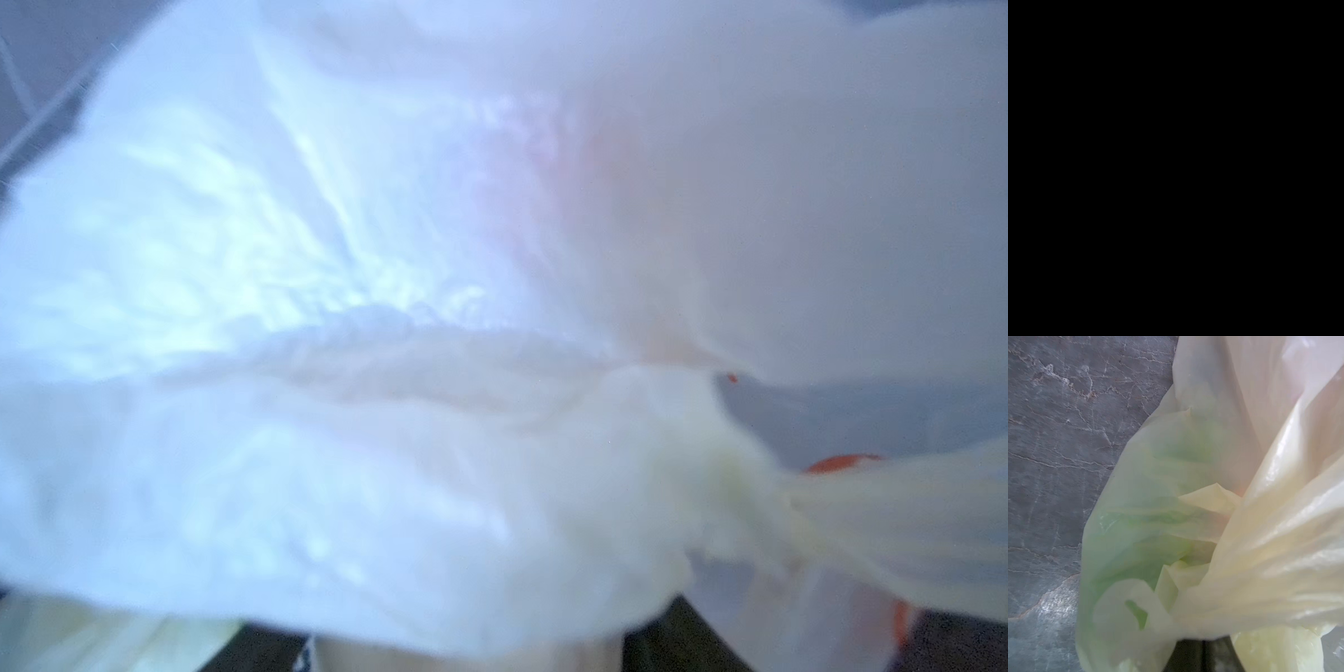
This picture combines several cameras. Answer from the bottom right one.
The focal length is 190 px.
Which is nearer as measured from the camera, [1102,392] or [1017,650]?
[1017,650]

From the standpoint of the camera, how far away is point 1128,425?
17.3 centimetres

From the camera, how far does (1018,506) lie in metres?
0.153

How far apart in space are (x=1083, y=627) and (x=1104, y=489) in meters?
0.098

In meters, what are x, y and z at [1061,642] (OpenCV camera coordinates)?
(-0.080, 0.093, 0.153)

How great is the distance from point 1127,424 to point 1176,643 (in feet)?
0.524

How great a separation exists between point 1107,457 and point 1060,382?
0.216 feet

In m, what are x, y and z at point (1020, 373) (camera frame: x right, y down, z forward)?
(-0.116, -0.094, 0.159)

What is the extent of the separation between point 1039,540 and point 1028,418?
0.086 meters

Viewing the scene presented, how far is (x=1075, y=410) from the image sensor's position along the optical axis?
16.5 centimetres

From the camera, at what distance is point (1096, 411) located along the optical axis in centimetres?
16.9

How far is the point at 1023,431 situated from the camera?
15.7cm

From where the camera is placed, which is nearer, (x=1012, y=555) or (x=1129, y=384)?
(x=1012, y=555)

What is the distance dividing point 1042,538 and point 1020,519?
0.063 ft

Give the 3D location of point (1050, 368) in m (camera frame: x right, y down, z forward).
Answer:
(-0.099, -0.102, 0.164)

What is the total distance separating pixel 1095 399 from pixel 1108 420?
1.9 centimetres

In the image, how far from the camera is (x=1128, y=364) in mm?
177

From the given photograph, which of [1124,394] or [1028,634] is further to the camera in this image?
[1124,394]

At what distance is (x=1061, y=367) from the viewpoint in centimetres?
16.6

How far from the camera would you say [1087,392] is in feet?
0.552

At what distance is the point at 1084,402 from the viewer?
0.549 feet
